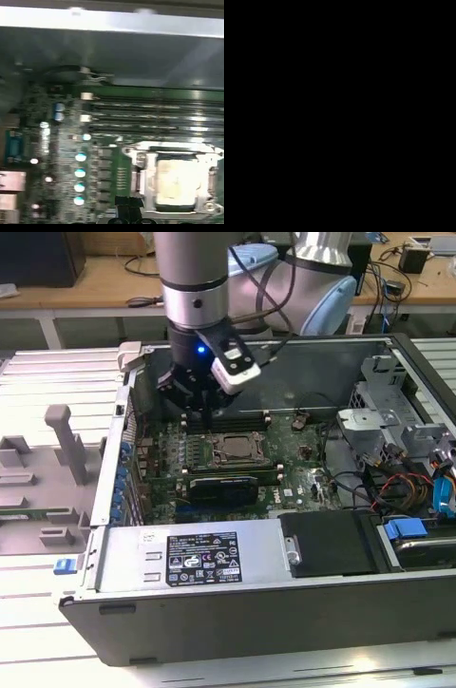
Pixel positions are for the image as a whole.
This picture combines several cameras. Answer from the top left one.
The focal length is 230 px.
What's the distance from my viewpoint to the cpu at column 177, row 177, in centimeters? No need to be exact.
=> About 22 centimeters
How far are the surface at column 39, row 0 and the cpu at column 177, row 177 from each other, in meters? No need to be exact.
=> About 0.19 meters
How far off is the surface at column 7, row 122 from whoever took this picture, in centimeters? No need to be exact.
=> About 20 centimeters
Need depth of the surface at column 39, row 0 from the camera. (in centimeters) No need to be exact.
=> About 8 centimeters
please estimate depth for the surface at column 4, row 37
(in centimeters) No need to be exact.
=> About 12 centimeters
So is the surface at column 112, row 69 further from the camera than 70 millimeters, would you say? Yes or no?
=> Yes
